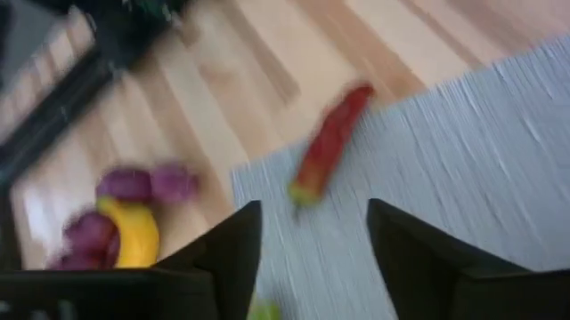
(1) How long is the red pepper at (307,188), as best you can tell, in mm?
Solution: 122 mm, roughly.
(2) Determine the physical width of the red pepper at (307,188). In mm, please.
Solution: The red pepper at (307,188): about 26 mm.
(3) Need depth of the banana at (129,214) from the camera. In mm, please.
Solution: Looks like 290 mm.
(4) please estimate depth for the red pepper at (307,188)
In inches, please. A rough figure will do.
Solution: 10 in.
